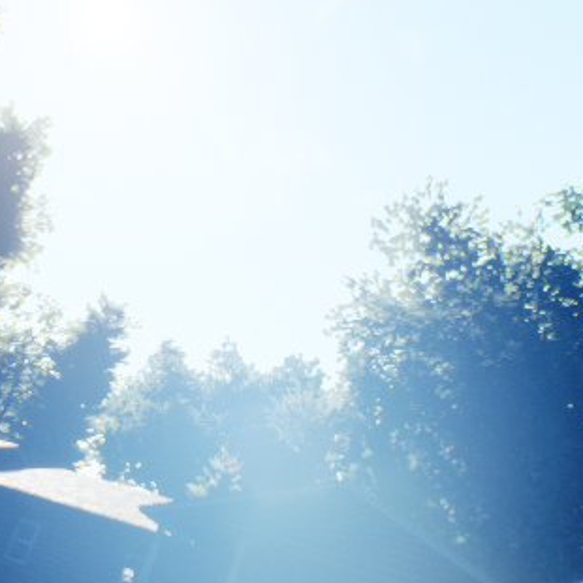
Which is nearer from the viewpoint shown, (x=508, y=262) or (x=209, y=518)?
(x=209, y=518)

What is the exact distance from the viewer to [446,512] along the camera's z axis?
91.9 feet

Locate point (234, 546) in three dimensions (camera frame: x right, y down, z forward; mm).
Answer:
(-1836, 8096, 18125)

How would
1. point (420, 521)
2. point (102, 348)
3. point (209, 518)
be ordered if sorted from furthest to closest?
point (102, 348)
point (420, 521)
point (209, 518)

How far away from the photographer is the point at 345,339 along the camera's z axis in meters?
33.0

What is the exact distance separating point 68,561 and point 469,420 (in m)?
19.5

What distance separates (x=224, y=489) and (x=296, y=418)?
15.1 metres

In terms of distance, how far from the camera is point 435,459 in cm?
3136

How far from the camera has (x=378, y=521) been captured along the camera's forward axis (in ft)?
52.7

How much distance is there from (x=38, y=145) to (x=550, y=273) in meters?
28.2

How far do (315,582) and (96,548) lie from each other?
332 inches

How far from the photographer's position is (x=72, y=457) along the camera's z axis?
47.1 meters

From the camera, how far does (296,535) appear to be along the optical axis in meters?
16.2

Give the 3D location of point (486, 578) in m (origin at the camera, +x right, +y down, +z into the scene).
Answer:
(4.71, 7.06, 14.41)

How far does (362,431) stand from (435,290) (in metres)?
8.92

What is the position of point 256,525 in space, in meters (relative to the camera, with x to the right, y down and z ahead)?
(-1.02, 6.71, 16.45)

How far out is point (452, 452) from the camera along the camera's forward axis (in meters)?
30.6

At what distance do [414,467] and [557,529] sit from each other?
7.33 meters

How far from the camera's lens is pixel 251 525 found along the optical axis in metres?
16.5

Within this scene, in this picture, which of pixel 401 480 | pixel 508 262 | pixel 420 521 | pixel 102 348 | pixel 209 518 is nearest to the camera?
pixel 209 518

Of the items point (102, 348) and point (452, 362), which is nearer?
point (452, 362)

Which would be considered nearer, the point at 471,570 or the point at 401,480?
the point at 471,570

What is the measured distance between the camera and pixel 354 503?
54.0ft
